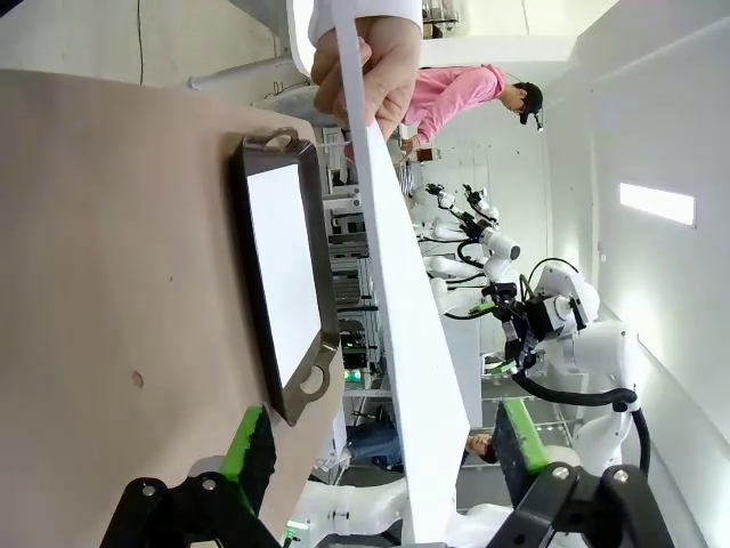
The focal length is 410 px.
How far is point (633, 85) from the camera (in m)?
2.388
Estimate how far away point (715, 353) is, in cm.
176.7
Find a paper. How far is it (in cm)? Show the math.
Location: (277, 210)
Edges: (271, 170), (300, 362)
Size in pixels = √((300 - 271)² + (362 - 170)²) = 194 px
Physical size ≈ 29.9 cm
Distance from the camera = focal length × physical size / size in pixels = 410 × 29.9 / 194 = 63.2 cm
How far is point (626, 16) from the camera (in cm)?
214.8
